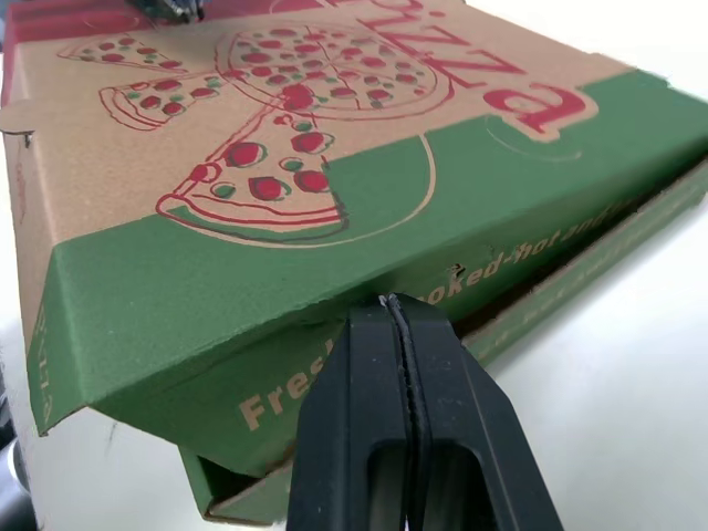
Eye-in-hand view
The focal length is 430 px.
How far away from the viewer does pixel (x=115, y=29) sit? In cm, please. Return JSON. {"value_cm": 18.2}
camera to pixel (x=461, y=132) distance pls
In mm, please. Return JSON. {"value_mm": 144}
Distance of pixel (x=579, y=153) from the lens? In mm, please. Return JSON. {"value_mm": 143}
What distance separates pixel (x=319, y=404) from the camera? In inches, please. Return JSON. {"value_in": 2.6}
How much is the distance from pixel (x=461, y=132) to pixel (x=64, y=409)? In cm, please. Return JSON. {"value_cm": 13.2}
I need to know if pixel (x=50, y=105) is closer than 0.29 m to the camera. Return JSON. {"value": true}
